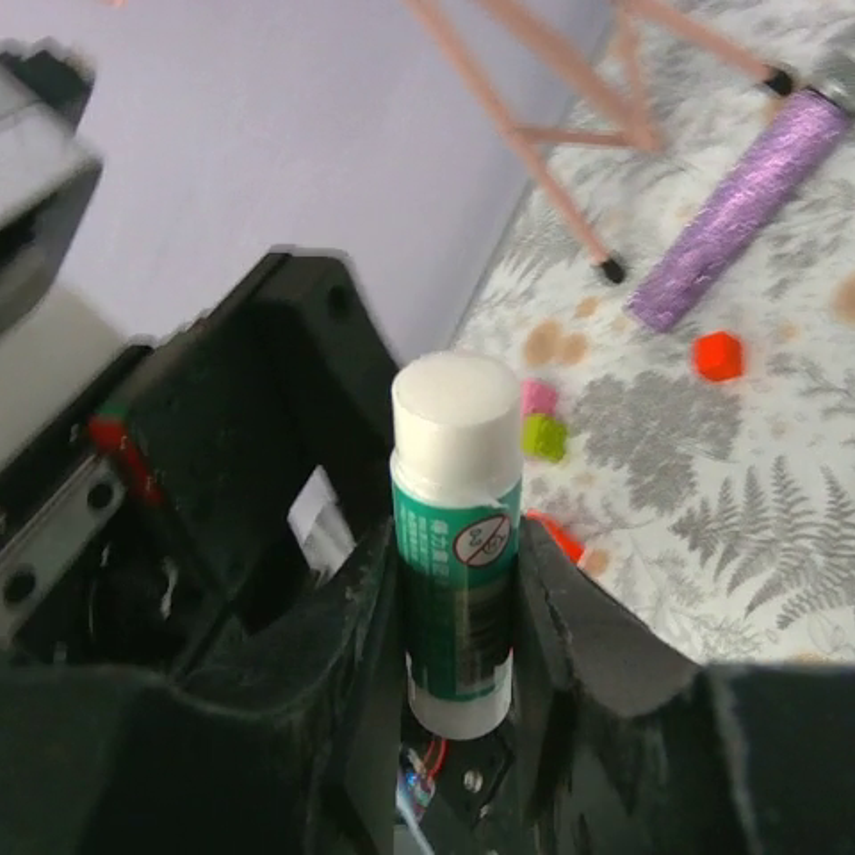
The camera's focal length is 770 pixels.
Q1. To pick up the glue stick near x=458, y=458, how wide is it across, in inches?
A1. 0.7 inches.

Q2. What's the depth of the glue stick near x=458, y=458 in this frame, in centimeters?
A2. 10.2 centimeters.

